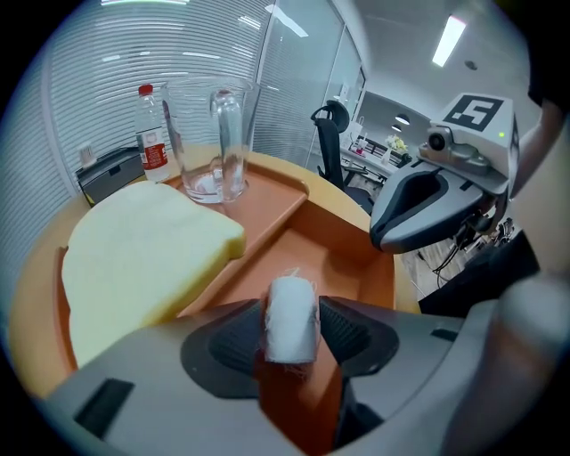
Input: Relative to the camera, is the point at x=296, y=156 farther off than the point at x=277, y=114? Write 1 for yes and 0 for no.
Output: 1
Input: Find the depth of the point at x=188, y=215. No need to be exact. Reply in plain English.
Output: 7 cm.
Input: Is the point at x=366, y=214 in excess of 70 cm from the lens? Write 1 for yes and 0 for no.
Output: 0
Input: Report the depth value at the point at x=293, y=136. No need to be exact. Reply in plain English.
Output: It's 126 cm away.
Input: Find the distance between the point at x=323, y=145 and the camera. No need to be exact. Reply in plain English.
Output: Maybe 67 cm.
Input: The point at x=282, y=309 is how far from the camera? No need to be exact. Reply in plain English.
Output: About 9 cm from the camera.
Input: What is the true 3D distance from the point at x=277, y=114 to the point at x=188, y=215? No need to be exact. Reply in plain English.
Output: About 127 cm.
